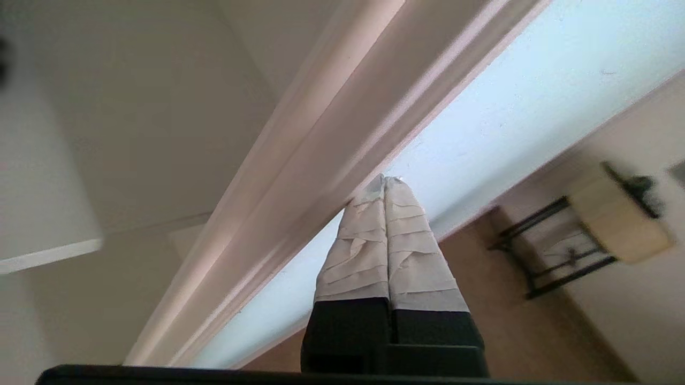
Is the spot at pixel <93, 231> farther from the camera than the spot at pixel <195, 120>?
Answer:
No
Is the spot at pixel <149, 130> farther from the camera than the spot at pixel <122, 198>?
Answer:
Yes
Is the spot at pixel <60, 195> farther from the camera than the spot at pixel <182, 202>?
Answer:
No
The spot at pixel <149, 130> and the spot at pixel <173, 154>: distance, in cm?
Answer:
3.3 centimetres
